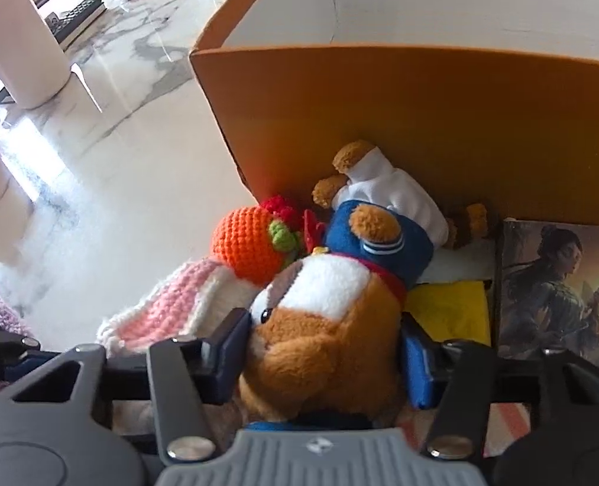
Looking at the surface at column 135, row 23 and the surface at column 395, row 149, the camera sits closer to the surface at column 395, row 149.
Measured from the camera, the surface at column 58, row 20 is 501 mm away.
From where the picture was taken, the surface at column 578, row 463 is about 47 mm away.
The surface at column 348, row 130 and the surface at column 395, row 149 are 21 mm apart.
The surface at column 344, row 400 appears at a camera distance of 106 mm.
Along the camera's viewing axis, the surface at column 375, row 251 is 129 mm out.
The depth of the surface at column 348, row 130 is 178 mm.
